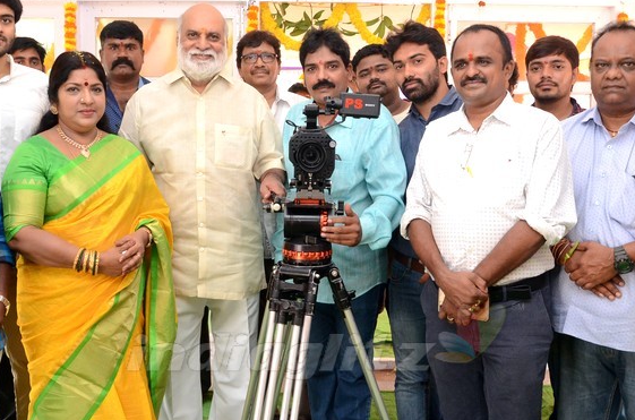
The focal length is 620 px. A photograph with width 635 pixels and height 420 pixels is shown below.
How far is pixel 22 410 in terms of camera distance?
107 inches

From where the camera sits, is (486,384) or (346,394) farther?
(346,394)

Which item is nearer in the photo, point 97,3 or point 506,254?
point 506,254

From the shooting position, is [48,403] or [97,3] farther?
[97,3]

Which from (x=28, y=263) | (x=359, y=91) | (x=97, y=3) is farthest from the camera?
(x=97, y=3)

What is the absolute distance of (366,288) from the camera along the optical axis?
2537 mm

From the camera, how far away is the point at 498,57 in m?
2.06

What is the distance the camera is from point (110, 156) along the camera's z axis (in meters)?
2.33

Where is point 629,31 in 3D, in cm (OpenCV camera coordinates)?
(101, -58, 199)

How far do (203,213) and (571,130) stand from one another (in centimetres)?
142

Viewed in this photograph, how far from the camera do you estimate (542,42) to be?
3139mm

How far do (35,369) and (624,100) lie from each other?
2.23 meters

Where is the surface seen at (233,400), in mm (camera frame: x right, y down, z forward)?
(-358, 812, 2684)

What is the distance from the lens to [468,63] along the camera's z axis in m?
2.06

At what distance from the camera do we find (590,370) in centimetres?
206

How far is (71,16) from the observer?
18.4 feet

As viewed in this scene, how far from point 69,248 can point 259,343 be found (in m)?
0.74

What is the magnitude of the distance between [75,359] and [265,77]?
1743mm

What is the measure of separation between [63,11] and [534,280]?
5.14 m

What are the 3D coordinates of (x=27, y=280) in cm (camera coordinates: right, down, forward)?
(-105, 25, 226)

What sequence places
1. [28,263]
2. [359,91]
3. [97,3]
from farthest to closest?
1. [97,3]
2. [359,91]
3. [28,263]

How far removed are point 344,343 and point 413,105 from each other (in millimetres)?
1121

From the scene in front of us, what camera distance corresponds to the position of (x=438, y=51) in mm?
2885
